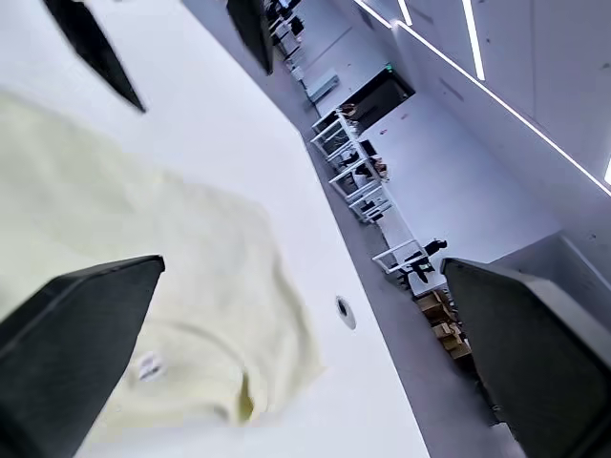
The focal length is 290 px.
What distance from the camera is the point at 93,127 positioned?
0.759 feet

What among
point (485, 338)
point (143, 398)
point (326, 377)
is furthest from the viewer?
point (326, 377)

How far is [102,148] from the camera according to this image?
22.9 cm

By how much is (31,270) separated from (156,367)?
0.08m

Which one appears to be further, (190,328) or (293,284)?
(293,284)

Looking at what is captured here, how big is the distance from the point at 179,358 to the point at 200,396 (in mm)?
27

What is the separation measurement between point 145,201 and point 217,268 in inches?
3.17

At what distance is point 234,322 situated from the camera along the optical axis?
245 millimetres

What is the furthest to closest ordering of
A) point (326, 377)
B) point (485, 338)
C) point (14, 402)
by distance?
point (326, 377) > point (485, 338) > point (14, 402)

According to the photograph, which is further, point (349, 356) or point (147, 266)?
point (349, 356)

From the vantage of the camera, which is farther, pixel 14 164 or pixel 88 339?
pixel 14 164

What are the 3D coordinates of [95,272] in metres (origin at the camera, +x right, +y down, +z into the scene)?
(-0.049, 0.006, 0.068)

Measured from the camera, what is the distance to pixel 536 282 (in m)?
0.06

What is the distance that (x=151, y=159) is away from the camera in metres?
0.27

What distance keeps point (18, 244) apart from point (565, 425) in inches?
8.57

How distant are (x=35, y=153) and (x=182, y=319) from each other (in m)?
0.14

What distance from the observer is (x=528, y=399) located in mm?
61

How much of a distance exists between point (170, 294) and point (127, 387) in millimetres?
68

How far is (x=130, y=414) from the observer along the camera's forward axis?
149 mm

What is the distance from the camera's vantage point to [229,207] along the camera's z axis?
0.34 m

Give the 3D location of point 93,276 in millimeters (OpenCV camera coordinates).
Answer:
(-48, 7, 66)

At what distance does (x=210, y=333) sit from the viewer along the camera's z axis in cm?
21.8

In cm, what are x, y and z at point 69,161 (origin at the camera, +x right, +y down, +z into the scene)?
(-16.1, -5.7, 19.8)
